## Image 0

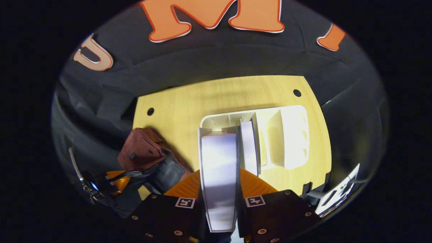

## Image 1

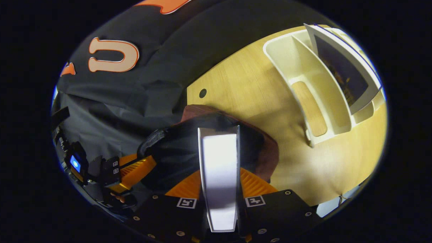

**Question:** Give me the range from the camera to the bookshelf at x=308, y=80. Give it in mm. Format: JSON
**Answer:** {"result_mm": 230}

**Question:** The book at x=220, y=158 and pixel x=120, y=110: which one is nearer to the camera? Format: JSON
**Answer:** {"result": "book at x=220, y=158"}

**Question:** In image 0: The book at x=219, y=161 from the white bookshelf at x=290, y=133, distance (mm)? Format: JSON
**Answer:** {"result_mm": 305}

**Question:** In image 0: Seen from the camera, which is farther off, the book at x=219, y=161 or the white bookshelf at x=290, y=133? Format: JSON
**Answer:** {"result": "white bookshelf"}

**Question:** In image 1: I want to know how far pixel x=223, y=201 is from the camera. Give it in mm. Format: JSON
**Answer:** {"result_mm": 90}

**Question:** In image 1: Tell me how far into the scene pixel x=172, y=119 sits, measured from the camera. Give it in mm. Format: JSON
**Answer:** {"result_mm": 650}

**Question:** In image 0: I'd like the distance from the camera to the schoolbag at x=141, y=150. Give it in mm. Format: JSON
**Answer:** {"result_mm": 394}

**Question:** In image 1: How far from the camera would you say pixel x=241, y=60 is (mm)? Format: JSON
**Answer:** {"result_mm": 423}

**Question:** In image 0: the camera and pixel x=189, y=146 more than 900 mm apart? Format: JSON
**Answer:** {"result": false}

